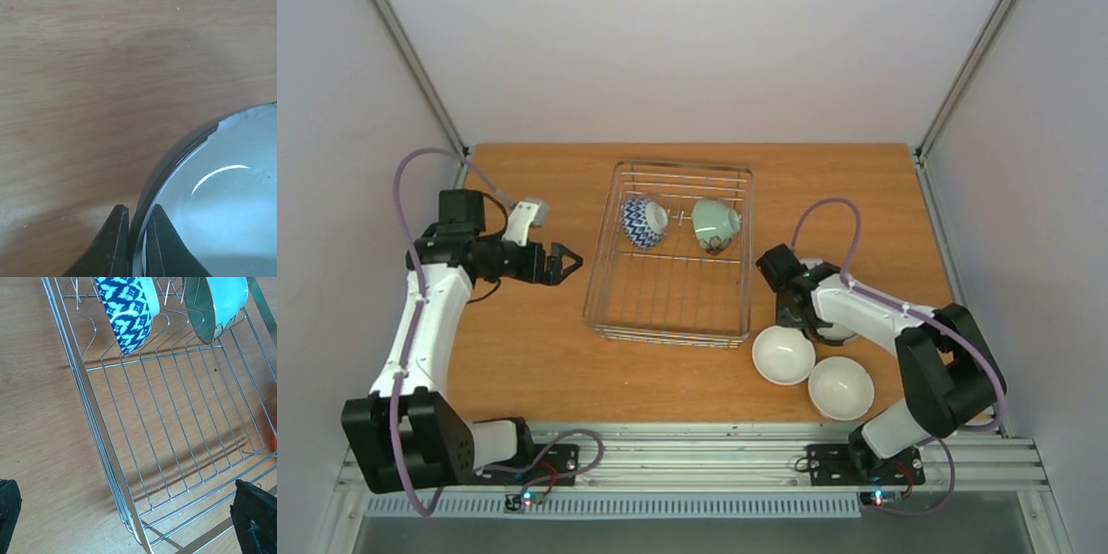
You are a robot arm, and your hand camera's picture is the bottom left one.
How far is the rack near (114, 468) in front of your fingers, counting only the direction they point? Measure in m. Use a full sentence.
Along the tool axis, the rack near (114, 468) sits beyond the tool tip by 0.082 m.
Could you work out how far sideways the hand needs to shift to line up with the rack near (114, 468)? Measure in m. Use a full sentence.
The off-center distance of the rack near (114, 468) from the gripper centerline is 0.010 m left.
